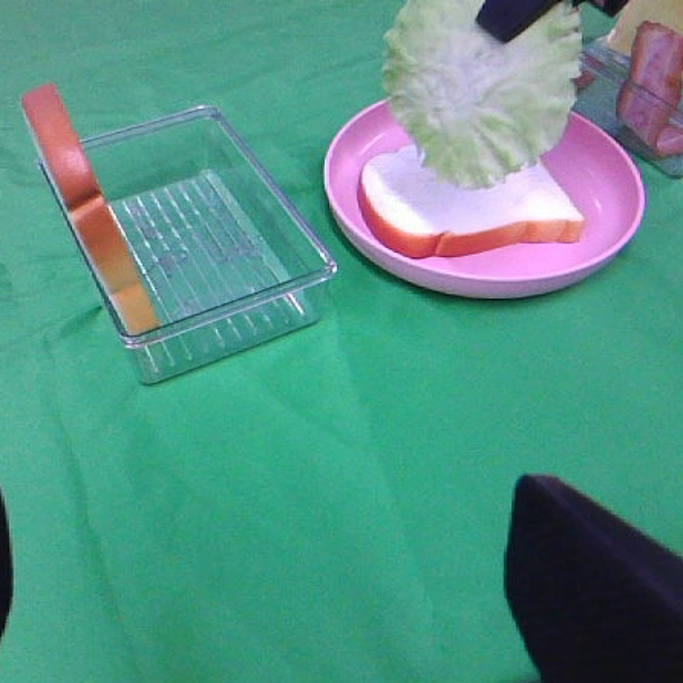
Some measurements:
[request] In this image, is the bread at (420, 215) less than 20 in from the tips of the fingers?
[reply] yep
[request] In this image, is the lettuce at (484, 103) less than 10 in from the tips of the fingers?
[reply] nope
